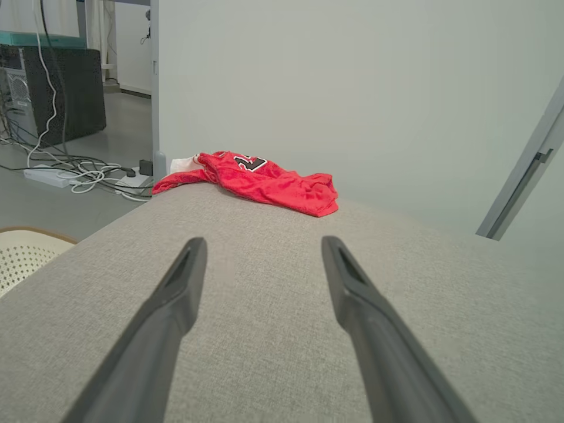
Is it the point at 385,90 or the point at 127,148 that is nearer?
the point at 385,90

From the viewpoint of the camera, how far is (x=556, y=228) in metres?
0.708

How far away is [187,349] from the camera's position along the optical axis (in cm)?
21.7

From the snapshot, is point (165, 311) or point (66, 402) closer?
point (165, 311)

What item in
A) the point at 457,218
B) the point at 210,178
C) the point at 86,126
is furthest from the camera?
the point at 86,126

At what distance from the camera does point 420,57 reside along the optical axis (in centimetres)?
63.6

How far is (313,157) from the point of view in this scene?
2.599ft

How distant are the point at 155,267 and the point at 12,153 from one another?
1499 millimetres

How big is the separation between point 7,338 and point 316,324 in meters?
0.240

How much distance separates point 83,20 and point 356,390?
6.473ft

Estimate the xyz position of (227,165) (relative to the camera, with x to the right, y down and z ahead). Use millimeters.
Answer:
(-90, -76, 479)

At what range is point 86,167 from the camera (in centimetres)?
125.9

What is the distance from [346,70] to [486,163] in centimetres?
39.3

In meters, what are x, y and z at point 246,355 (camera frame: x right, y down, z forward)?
(-0.027, 0.108, 0.220)

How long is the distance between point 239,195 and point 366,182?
0.447 metres

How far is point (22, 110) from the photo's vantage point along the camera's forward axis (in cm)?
120.9

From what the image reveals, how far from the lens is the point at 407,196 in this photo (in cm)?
76.8

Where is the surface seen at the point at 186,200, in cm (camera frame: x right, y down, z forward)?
(-14.0, -1.6, 42.2)

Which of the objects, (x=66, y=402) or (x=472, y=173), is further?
(x=472, y=173)

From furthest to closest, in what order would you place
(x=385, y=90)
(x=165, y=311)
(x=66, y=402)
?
(x=385, y=90), (x=66, y=402), (x=165, y=311)

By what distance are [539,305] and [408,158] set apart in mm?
472

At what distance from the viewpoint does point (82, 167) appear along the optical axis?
1.230 m

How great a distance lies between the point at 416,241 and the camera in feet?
1.335
